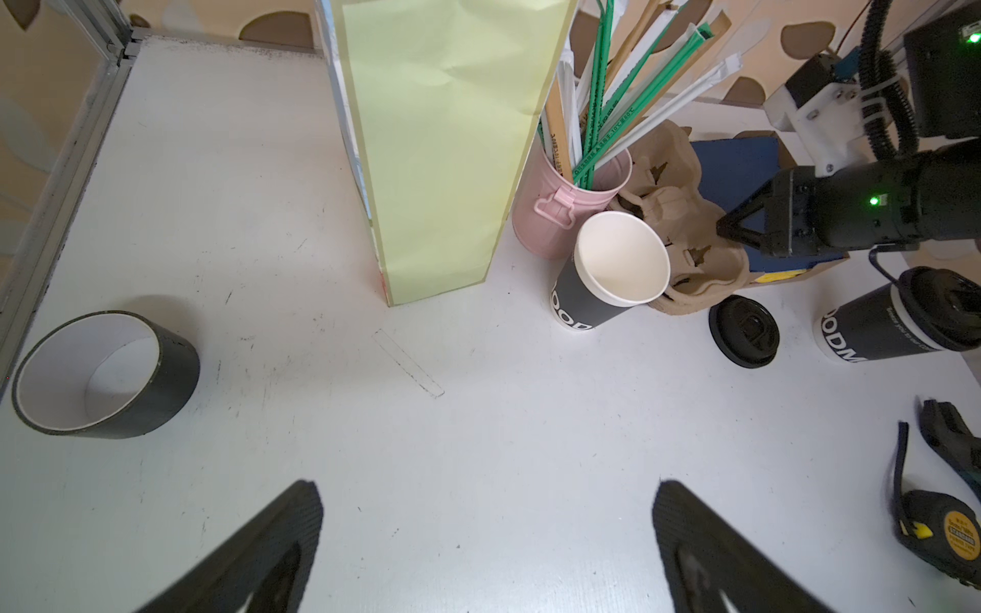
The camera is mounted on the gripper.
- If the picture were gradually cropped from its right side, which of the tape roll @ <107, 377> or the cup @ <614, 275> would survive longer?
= the tape roll
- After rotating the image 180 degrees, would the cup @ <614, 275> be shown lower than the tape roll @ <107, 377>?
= yes
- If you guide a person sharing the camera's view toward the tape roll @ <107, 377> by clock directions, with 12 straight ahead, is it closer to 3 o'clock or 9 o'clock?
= 9 o'clock
